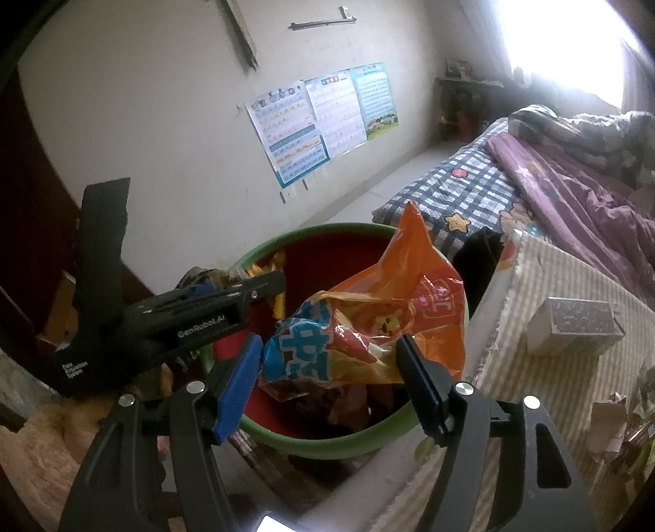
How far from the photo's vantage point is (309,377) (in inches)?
4.09

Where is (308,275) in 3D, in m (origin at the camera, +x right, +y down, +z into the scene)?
(-0.025, -0.001, 0.300)

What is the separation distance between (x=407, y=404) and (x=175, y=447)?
4.99 inches

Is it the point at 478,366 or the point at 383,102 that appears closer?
the point at 478,366

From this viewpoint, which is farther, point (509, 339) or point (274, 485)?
point (274, 485)

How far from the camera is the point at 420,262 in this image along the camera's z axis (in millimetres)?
125

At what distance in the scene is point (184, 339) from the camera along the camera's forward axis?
0.098m

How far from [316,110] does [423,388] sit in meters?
1.549

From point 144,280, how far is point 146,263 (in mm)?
92

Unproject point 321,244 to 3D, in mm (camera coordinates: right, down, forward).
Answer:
(-9, -35, 285)

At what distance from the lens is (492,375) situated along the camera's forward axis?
6.75 inches

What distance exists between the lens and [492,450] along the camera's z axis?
13.1 cm

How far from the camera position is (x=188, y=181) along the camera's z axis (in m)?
1.011

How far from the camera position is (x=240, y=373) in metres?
0.083

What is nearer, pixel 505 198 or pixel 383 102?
pixel 505 198

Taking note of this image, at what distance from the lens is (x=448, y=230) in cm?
71.3

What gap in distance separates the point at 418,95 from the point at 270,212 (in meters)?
1.648

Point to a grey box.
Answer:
[577,323]
